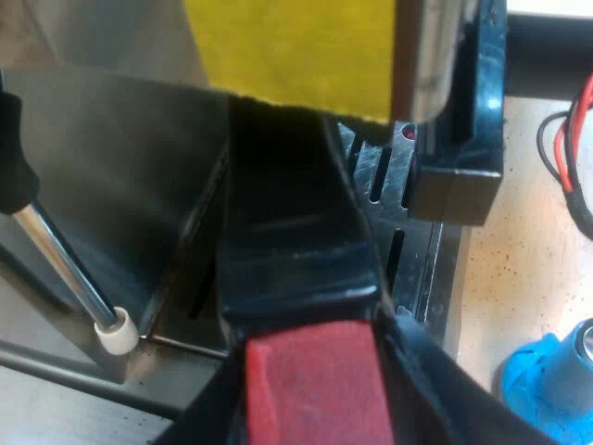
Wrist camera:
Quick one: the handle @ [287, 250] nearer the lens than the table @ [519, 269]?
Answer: yes
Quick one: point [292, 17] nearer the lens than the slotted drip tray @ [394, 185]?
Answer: yes
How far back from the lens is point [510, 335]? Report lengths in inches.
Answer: 11 in
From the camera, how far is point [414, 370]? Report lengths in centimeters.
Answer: 9 cm
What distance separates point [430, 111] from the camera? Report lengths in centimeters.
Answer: 8 cm
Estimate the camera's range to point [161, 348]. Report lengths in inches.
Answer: 10 in
